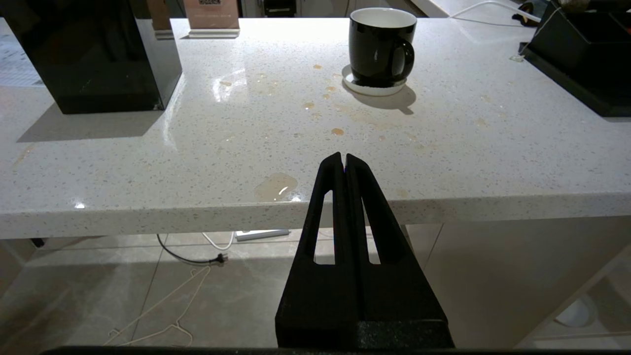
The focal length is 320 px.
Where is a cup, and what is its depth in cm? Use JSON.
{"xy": [380, 47], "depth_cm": 43.5}
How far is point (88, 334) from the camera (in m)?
1.052
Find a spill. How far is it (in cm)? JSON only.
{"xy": [276, 186], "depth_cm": 33.4}
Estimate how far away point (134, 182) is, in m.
0.334
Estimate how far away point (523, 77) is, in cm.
53.9
